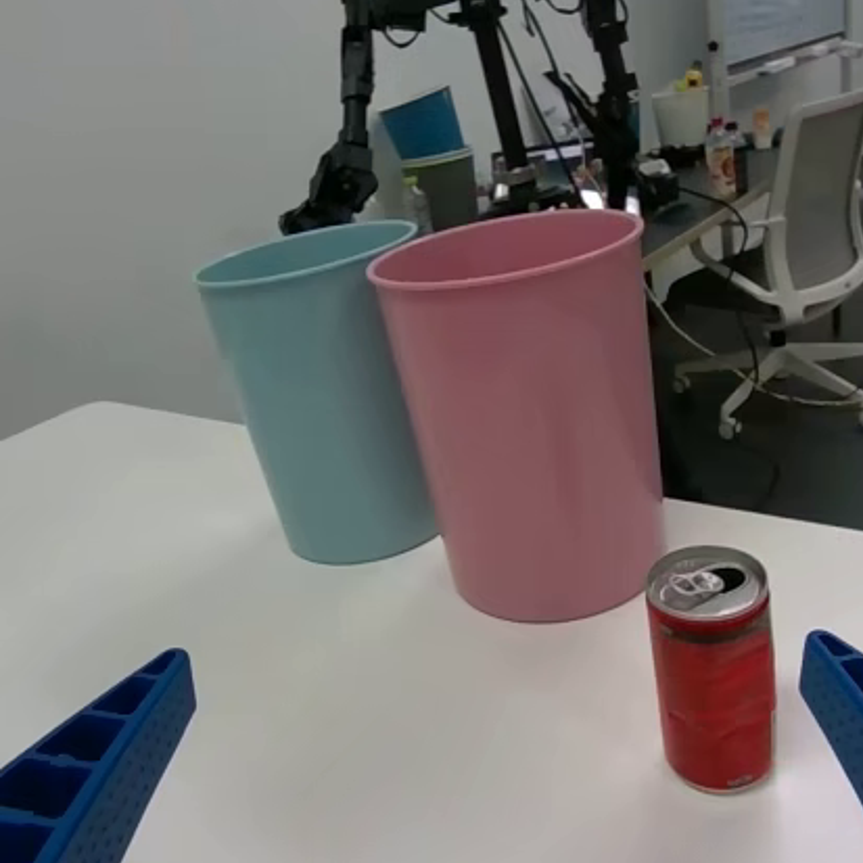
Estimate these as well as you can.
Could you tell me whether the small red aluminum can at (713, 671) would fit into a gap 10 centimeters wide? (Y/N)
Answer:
Y
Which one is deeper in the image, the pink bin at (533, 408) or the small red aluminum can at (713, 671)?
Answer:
the pink bin
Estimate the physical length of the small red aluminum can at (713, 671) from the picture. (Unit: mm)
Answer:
112 millimeters
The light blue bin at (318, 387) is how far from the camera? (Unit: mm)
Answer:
550 millimeters
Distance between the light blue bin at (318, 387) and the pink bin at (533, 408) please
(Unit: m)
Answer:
0.175 meters
